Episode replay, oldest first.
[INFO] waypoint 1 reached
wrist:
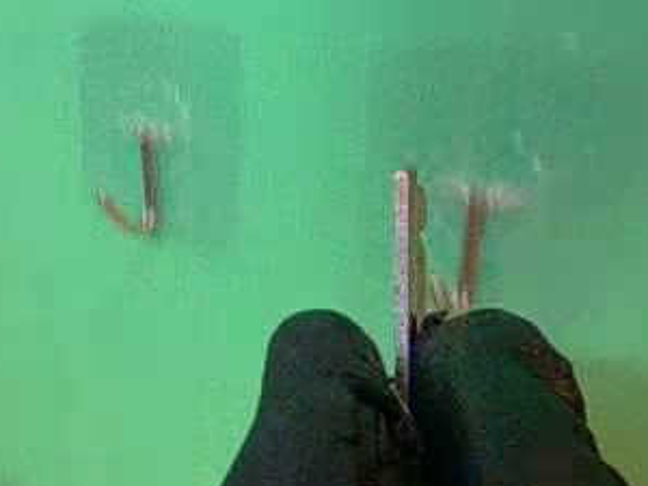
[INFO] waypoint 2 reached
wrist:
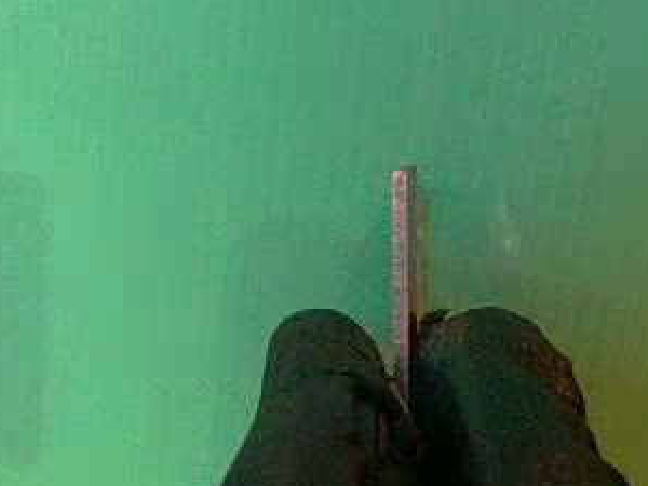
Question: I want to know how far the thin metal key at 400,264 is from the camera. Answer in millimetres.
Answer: 111

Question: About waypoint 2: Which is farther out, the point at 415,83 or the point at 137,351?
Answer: point at 137,351

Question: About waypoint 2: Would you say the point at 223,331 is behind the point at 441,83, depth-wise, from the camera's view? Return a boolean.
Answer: true

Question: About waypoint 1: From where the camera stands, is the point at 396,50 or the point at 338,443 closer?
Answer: point at 338,443

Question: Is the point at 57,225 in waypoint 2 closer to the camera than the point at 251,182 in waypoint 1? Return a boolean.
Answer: true

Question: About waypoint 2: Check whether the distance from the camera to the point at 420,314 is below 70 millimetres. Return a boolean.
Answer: false

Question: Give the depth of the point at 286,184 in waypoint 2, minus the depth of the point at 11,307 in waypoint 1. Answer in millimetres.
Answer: -126

